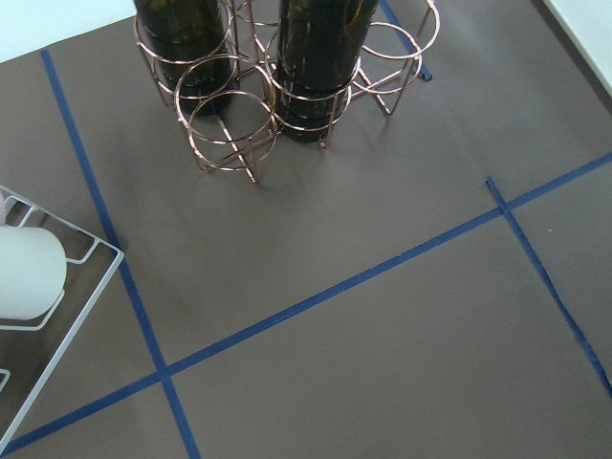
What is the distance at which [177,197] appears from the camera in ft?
1.57

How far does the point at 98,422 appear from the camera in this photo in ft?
1.38

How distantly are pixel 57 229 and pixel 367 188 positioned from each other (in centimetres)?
33.1

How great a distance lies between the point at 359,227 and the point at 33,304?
0.31 m

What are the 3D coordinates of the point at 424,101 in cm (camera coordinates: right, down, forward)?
(13.9, -15.4, 52.6)

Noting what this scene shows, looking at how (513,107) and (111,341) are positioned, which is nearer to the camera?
(111,341)

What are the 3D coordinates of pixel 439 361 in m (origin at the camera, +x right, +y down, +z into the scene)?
(0.135, 0.132, 0.452)

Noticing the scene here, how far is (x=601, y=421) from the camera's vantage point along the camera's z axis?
0.45 m

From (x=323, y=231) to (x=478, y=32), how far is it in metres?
0.33

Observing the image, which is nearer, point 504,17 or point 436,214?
point 436,214

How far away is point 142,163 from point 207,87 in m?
0.11

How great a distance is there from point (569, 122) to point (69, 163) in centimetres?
57.7

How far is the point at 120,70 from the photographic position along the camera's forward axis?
20.25 inches

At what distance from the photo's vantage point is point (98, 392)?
0.43 metres

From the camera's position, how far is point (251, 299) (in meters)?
0.46

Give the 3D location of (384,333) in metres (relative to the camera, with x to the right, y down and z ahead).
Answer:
(0.080, 0.104, 0.456)

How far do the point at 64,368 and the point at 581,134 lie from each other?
62.2 centimetres

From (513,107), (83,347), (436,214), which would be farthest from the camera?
(513,107)

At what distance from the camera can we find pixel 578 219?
1.639 feet

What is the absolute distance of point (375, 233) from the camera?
0.48 meters

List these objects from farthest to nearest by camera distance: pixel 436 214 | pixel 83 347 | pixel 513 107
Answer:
pixel 513 107
pixel 436 214
pixel 83 347

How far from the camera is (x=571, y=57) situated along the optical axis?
1.816 feet
